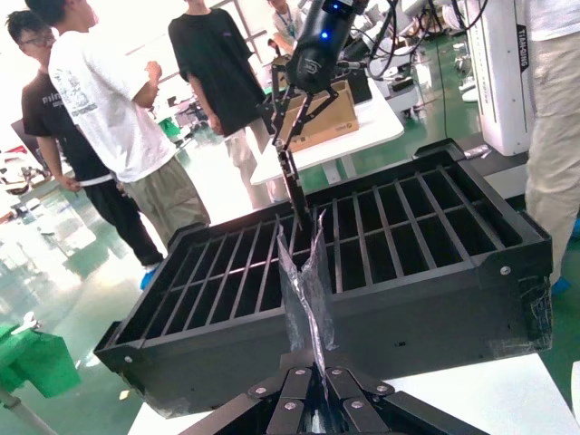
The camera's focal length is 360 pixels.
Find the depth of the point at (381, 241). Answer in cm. 53.7 centimeters from the camera.
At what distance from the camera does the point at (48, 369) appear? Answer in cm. 108.2 centimeters, roughly.
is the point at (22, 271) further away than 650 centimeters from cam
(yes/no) No.
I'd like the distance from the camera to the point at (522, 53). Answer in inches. Depth: 58.1 inches.
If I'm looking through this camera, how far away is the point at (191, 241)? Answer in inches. Its depth is about 29.9 inches.
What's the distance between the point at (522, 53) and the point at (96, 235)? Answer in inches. I'd say 178.3 inches.
